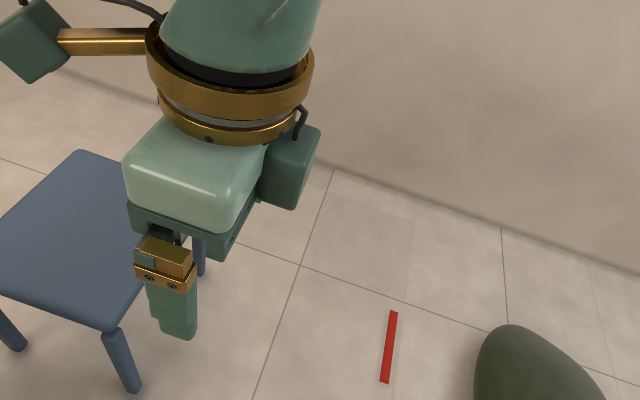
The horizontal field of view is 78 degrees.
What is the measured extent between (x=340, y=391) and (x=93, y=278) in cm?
76.2

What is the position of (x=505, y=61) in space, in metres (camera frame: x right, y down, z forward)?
(0.604, -0.451, 1.288)

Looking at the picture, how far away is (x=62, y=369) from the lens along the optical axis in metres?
1.057

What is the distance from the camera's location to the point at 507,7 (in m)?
1.179

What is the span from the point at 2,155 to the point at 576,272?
234.3 cm

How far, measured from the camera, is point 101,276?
81.5 centimetres

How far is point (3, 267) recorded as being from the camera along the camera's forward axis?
30.82 inches

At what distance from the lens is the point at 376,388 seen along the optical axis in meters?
1.209

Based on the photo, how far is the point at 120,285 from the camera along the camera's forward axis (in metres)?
0.812

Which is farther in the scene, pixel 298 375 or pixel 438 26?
pixel 438 26

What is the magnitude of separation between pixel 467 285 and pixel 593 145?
26.59 inches

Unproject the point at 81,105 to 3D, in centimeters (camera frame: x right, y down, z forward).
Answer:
(-102.7, -40.7, 170.3)

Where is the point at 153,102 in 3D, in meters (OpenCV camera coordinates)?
(-0.759, -0.444, 1.802)

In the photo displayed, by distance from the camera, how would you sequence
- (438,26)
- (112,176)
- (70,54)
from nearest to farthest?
(70,54)
(112,176)
(438,26)

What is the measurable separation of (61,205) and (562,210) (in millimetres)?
1760

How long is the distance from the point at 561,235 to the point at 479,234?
0.361 m

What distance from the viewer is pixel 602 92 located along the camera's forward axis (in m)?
1.279

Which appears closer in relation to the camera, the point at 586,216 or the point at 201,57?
the point at 201,57

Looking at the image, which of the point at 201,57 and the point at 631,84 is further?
the point at 631,84

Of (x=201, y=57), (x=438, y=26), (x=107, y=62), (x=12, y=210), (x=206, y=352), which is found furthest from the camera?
(x=107, y=62)

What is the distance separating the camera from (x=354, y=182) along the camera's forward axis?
5.814 ft

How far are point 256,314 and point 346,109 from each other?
843 millimetres

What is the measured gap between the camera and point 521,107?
4.532 feet
